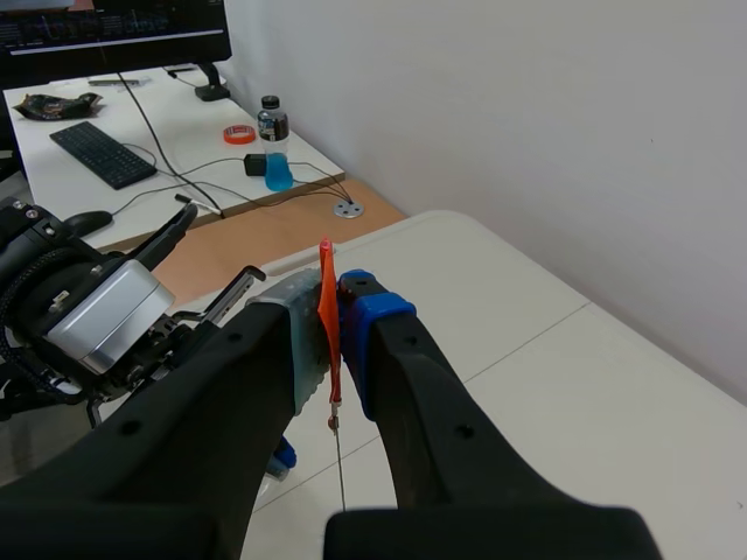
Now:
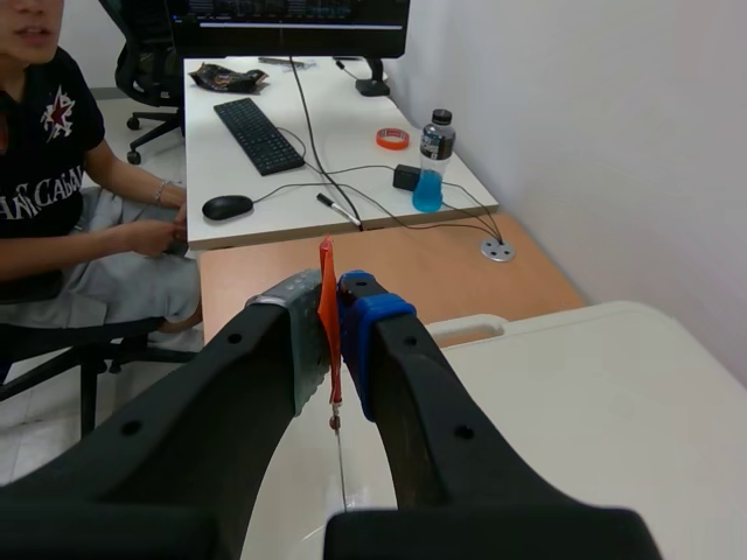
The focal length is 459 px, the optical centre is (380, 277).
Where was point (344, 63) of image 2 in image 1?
[179, 74]
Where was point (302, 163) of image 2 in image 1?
[155, 171]
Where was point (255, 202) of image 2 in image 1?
[113, 214]
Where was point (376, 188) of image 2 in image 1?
[230, 179]
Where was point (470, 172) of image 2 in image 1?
[314, 148]
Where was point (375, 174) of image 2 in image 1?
[226, 167]
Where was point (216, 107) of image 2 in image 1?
[52, 136]
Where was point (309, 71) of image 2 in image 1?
[145, 87]
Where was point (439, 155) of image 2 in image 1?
[277, 136]
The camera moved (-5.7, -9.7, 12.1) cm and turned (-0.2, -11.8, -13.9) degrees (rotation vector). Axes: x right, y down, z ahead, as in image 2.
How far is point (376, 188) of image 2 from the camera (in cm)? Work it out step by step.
Same point in image 1: (230, 179)
Lens distortion: small
With the camera's turn undone = (230, 179) rotated by (0.2, 11.8, 13.9) degrees = (355, 160)
Shift in y = 160 - 188 = -28 px
Pixels from centre = 160 - 277 = -117 px
Depth = (focal length * move down - pixels from centre * move ahead) / shift = (459 * (-9.7) - (-117) * 12.1) / (-28) = (-4452.3 - (-1415.7)) / (-28) = -3036.6 / (-28) = 108.5 cm
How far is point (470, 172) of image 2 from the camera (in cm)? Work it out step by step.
Same point in image 1: (314, 148)
Lens distortion: small
With the camera's turn undone = (314, 148) rotated by (0.2, 11.8, 13.9) degrees = (441, 146)
Shift in x = 441 - 470 = -29 px
Pixels from centre = 441 - 380 = 61 px
Depth = (focal length * move right - pixels from centre * move ahead) / shift = (459 * (-5.7) - 61 * 12.1) / (-29) = (-2616.3 - 738.1) / (-29) = -3354.4 / (-29) = 115.7 cm
